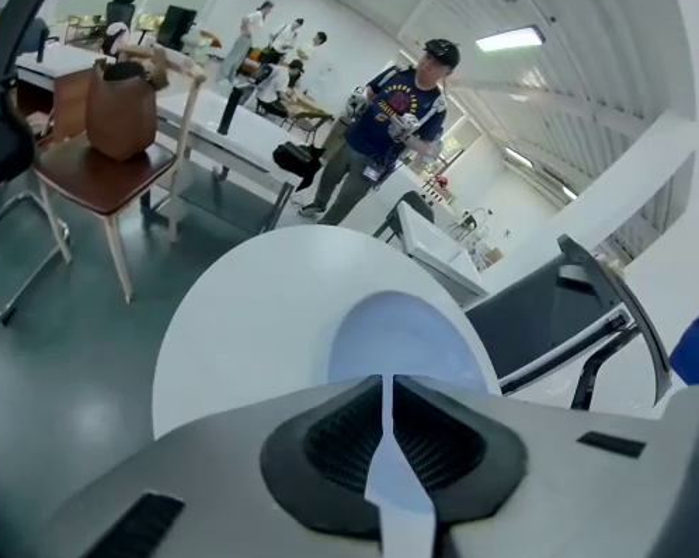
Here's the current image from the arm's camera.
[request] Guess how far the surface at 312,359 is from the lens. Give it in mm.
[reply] 207 millimeters
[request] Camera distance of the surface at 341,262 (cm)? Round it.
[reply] 31 centimeters
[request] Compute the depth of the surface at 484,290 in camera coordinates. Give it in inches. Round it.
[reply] 45 inches
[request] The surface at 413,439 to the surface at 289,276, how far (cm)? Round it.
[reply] 20 centimeters
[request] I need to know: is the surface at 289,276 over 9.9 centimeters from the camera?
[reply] yes
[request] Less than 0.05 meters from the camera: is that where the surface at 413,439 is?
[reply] no
